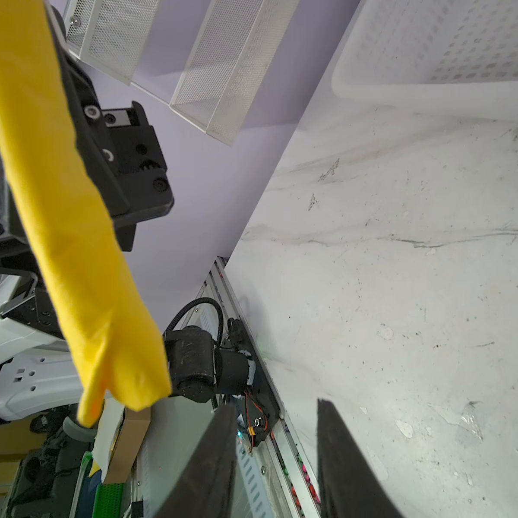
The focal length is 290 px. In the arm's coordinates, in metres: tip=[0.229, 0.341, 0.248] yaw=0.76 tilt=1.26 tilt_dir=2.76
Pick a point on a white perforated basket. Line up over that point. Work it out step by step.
White perforated basket: at (514, 60)
Spot straight below the gripper: (512, 435)
Error right in the image ≈ 0.122 m
Error up in the image ≈ 0.294 m
Image right, in the arm's axes = (cos(yaw), sin(yaw)) = (cos(0.76), sin(0.76)) = (0.725, 0.689)
Image up, in the arm's axes = (-sin(yaw), cos(yaw)) = (-0.689, 0.725)
Move = error right × image right + error up × image up = 0.122 × (0.725, 0.689) + 0.294 × (-0.689, 0.725) = (-0.114, 0.297) m
New position = tip + move = (0.229, 0.341) + (-0.114, 0.297) = (0.115, 0.638) m
Distance to move = √((-0.114)² + 0.297²) = 0.318 m
Lined up to begin with (within 0.02 m)? 0.318 ≥ 0.02, so no
